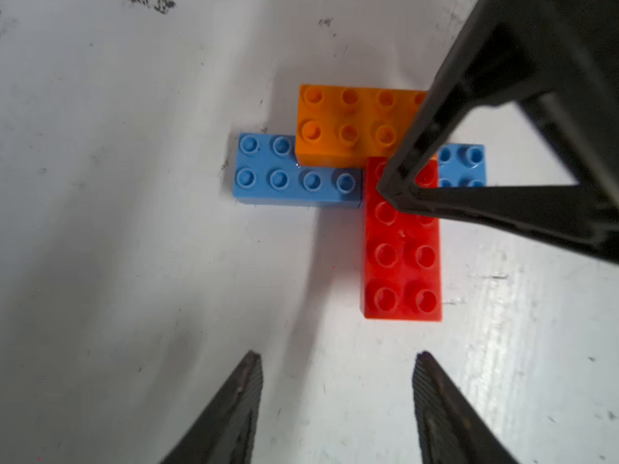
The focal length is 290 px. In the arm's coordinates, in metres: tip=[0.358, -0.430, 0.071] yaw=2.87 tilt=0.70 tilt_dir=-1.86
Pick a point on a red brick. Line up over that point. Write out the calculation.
Red brick: at (402, 251)
Going straight down, the gripper lands at: (336, 330)
Gap right in the image ≈ 0.026 m
Gap up in the image ≈ 0.035 m
Image right, in the arm's axes = (cos(yaw), sin(yaw)) = (cos(2.87), sin(2.87)) = (-0.963, 0.268)
Image up, in the arm's axes = (-sin(yaw), cos(yaw)) = (-0.268, -0.963)
Move = gap right × image right + gap up × image up = 0.026 × (-0.963, 0.268) + 0.035 × (-0.268, -0.963) = (-0.034, -0.027) m
New position = tip + move = (0.358, -0.430) + (-0.034, -0.027) = (0.324, -0.457) m
Distance to move = √((-0.034)² + (-0.027)²) = 0.043 m
Lined up already (within 0.02 m)? 0.043 ≥ 0.02, so no
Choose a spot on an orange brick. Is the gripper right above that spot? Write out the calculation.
Orange brick: at (351, 125)
Going straight down, the gripper lands at: (336, 330)
Gap right in the image ≈ 0.006 m
Gap up in the image ≈ 0.086 m
Image right, in the arm's axes = (cos(yaw), sin(yaw)) = (cos(2.87), sin(2.87)) = (-0.963, 0.268)
Image up, in the arm's axes = (-sin(yaw), cos(yaw)) = (-0.268, -0.963)
Move = gap right × image right + gap up × image up = 0.006 × (-0.963, 0.268) + 0.086 × (-0.268, -0.963) = (-0.029, -0.081) m
New position = tip + move = (0.358, -0.430) + (-0.029, -0.081) = (0.329, -0.511) m
Distance to move = √((-0.029)² + (-0.081)²) = 0.086 m
Lined up (within 0.02 m)? 0.086 ≥ 0.02, so no
